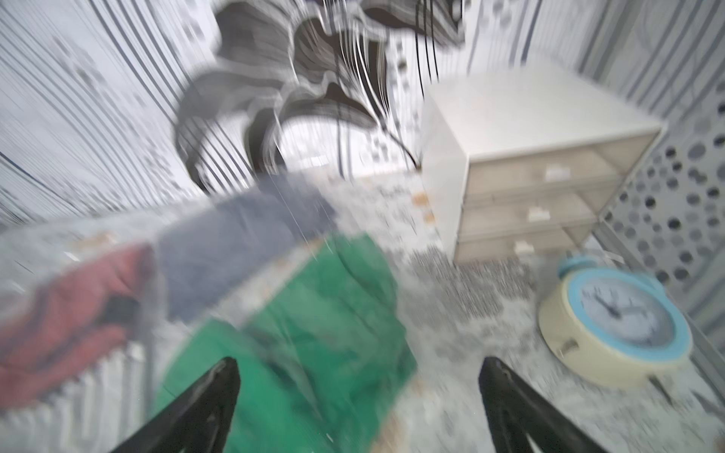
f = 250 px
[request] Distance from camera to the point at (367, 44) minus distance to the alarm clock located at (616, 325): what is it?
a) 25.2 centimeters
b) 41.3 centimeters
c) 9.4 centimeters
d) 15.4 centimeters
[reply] d) 15.4 centimeters
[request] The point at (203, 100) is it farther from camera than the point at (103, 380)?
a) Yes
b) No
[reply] a) Yes
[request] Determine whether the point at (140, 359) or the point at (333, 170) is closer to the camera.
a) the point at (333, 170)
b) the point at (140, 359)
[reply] b) the point at (140, 359)
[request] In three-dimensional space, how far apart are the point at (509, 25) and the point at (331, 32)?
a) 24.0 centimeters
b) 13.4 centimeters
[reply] a) 24.0 centimeters
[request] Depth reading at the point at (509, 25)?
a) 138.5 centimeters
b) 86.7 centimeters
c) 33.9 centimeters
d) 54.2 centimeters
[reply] c) 33.9 centimeters
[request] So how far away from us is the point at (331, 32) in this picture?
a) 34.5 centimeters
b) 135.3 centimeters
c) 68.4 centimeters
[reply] a) 34.5 centimeters
